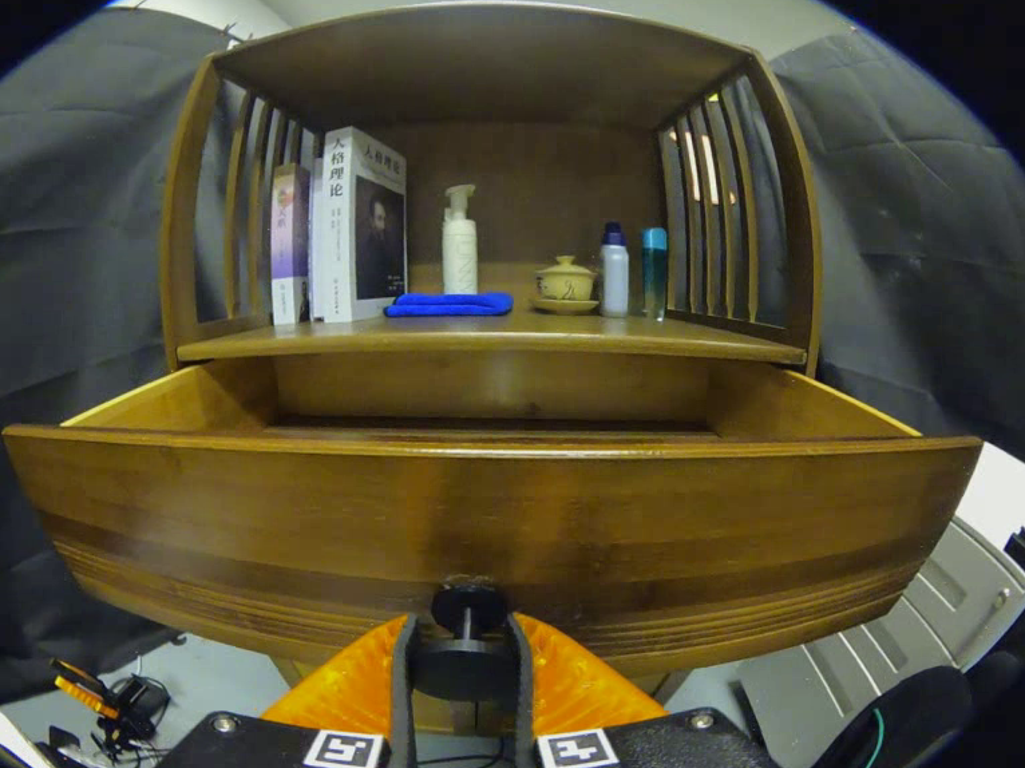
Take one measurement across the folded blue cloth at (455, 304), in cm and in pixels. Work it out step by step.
True size: about 14.3 cm
Edges: (388, 306), (513, 304)
Size in pixels = sqrt((513 - 388)^2 + (306 - 304)^2) = 125 px
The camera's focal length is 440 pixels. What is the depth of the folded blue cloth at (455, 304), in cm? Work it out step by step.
Depth = focal length * true size / size in pixels = 440 * 14.3 / 125 = 50.3 cm
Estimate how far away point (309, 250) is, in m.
0.442
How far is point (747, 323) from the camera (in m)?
0.355
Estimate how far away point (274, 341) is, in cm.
31.3
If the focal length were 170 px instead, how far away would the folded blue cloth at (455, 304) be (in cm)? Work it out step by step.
Depth = focal length * true size / size in pixels = 170 * 14.3 / 125 = 19.4 cm
